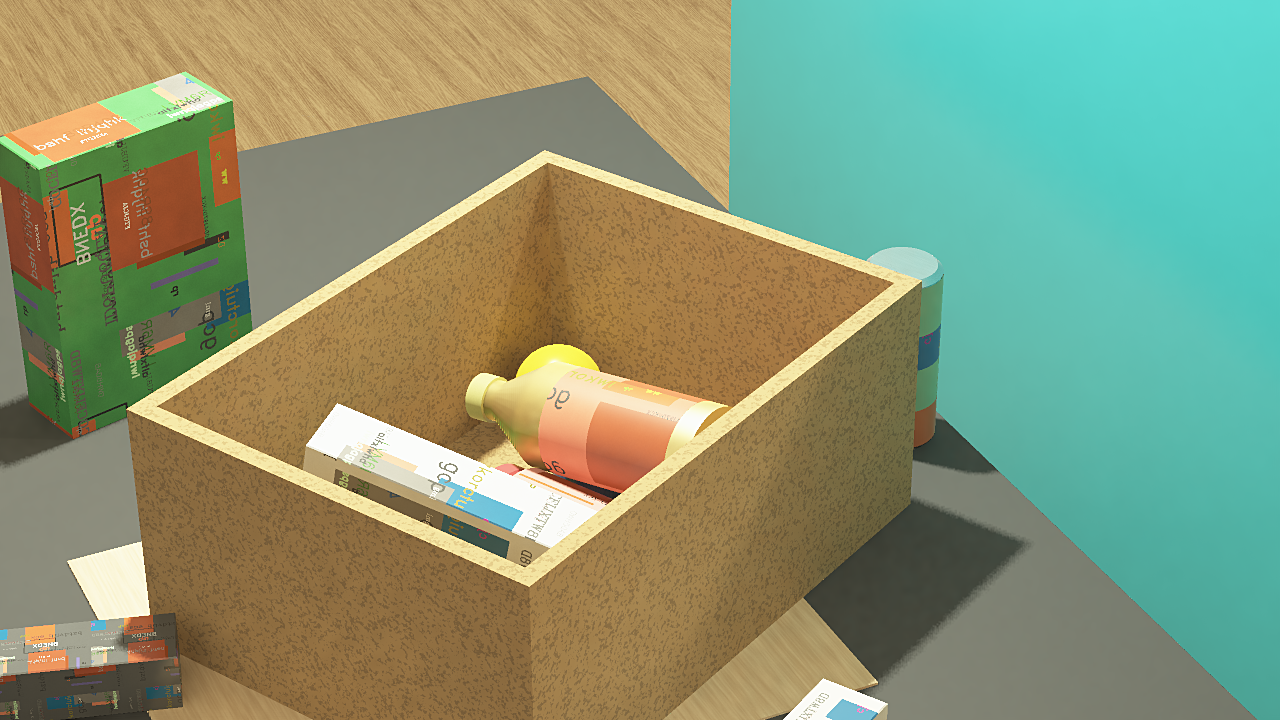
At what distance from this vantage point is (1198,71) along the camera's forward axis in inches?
75.03

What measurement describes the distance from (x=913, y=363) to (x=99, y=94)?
231.0cm

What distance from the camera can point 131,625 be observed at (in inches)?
69.81

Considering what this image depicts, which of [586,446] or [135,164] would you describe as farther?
[135,164]

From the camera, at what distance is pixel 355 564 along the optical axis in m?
1.67

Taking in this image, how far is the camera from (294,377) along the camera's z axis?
1.84 m

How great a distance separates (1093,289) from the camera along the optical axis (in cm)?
209.0

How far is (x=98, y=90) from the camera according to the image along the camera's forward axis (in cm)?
398.9

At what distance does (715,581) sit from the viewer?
1.75 m

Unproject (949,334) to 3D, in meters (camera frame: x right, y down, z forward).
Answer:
(0.241, -0.020, 2.306)

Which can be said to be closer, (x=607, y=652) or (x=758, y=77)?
(x=607, y=652)

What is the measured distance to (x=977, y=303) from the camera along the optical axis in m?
2.25

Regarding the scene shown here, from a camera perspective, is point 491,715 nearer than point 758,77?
Yes

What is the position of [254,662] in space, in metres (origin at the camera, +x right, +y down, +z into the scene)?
(-0.231, 0.181, 1.768)

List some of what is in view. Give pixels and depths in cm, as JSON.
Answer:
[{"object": "bottle", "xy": [590, 421], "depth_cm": 179.3}]

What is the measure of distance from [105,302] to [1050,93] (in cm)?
67.2

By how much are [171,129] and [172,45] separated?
218.5 cm

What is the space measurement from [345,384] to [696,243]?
0.25 metres
